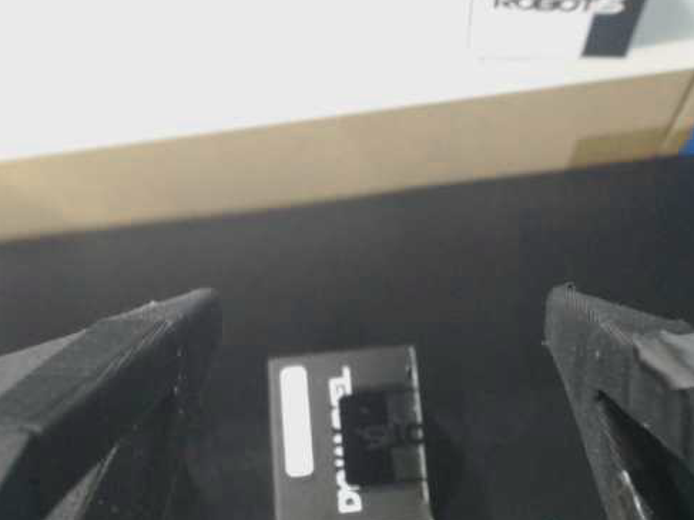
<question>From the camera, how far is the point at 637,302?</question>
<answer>It's about 35.3 centimetres away.</answer>
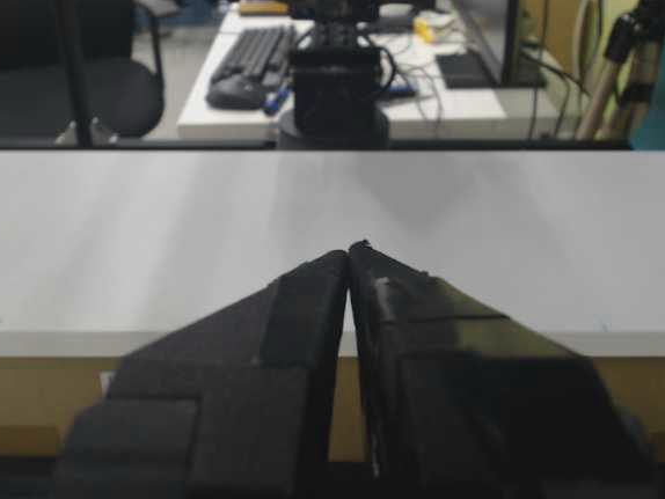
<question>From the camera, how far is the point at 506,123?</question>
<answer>It's about 118.7 centimetres away.</answer>
